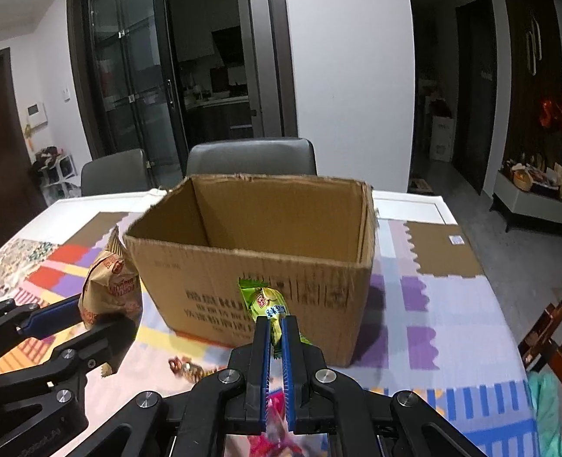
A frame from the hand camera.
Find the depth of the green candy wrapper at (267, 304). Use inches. In camera coordinates, the green candy wrapper at (267, 304) has a depth of 5.1 in.
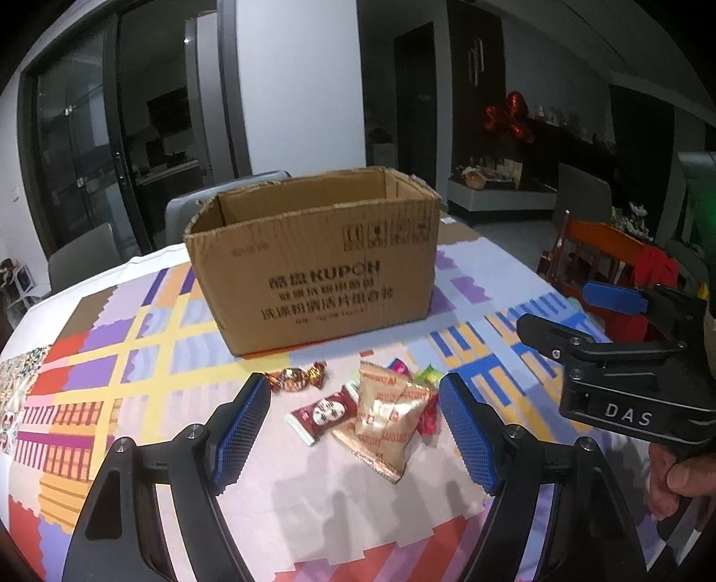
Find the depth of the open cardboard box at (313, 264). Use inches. In camera coordinates, the open cardboard box at (313, 264) has a depth of 9.3 in.
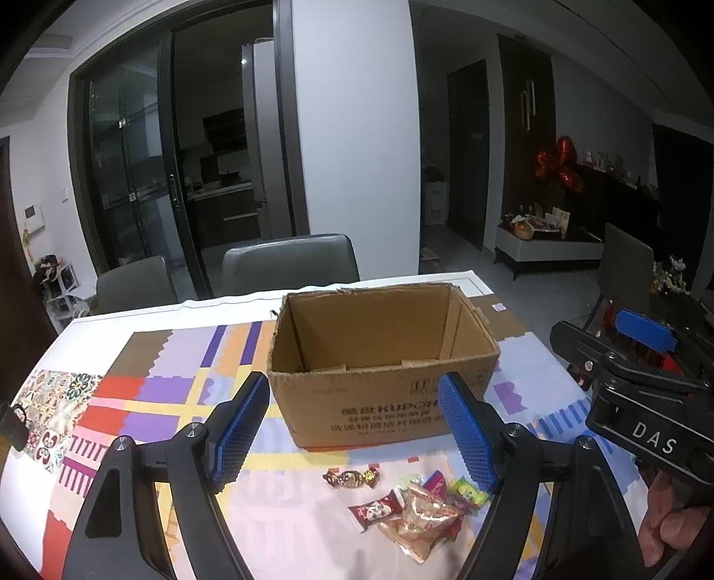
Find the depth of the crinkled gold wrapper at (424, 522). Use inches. In camera coordinates, the crinkled gold wrapper at (424, 522) has a depth of 7.6 in.
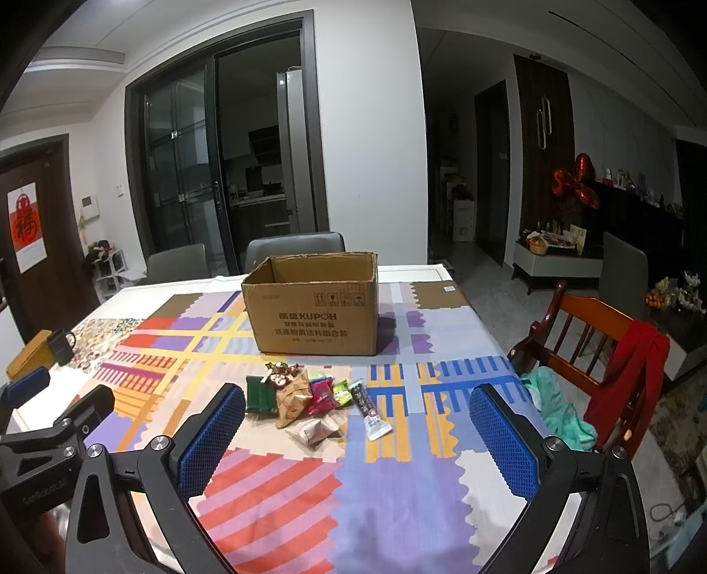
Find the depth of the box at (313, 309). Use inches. In camera coordinates, the box at (313, 309) has a depth of 17.5 in.
